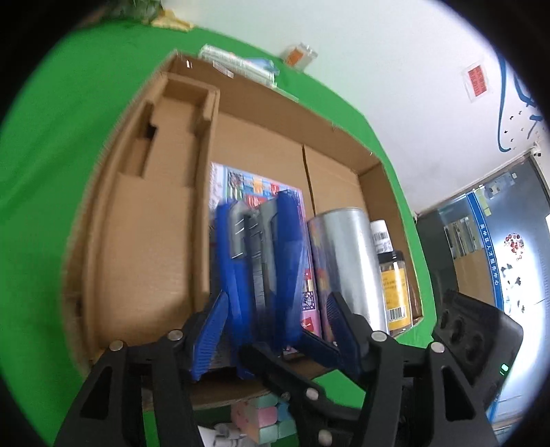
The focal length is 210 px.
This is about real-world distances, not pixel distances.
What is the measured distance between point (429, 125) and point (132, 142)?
1373mm

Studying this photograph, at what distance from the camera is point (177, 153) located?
162 mm

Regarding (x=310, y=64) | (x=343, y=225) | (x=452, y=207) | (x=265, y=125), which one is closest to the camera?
(x=343, y=225)

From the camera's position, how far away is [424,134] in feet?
3.077

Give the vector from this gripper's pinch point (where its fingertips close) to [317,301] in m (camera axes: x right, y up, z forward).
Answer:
(0.042, -0.030, 0.075)

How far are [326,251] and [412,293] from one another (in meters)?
0.218

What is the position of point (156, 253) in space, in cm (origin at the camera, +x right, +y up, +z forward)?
(-7.9, -1.1, 12.3)

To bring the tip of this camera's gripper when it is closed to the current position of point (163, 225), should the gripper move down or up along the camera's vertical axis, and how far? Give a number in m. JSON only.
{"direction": "up", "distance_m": 0.043}

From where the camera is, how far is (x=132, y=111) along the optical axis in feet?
0.376

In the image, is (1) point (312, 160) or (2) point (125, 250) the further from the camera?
(1) point (312, 160)

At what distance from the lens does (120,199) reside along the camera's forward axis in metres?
0.118

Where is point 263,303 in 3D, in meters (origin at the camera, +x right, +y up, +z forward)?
(-0.008, -0.039, 0.121)

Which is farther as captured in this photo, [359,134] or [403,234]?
[359,134]

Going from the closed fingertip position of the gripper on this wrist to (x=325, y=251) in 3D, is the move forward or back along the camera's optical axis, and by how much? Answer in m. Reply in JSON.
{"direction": "forward", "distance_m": 0.082}

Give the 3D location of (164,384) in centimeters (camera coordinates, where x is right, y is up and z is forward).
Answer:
(-3.6, -4.8, 4.9)

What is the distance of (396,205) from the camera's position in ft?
1.156

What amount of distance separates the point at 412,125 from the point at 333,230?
3.805 feet

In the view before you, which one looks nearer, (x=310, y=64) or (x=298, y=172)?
(x=298, y=172)

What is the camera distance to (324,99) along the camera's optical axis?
0.589 metres

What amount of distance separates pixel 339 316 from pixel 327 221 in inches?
5.47

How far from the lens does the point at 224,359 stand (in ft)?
0.431

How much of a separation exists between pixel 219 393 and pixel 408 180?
5.962 feet

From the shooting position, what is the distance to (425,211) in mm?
1975

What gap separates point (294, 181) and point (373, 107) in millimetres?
866

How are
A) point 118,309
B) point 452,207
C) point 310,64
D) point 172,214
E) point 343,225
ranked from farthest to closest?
point 452,207 > point 310,64 > point 343,225 > point 172,214 > point 118,309

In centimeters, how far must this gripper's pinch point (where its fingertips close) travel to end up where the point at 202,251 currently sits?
5.4

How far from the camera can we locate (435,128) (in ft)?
2.872
